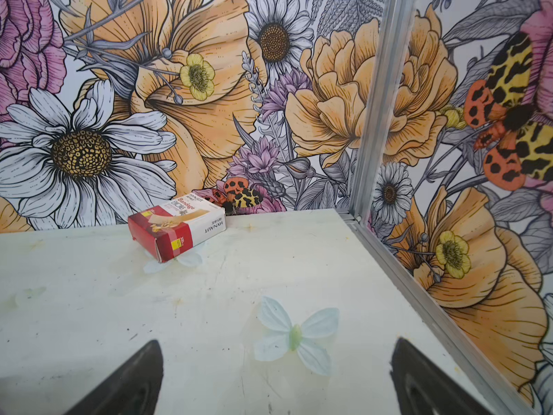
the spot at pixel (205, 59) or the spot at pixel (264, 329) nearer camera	spot at pixel (264, 329)
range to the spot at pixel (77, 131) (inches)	17
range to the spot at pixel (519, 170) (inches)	10
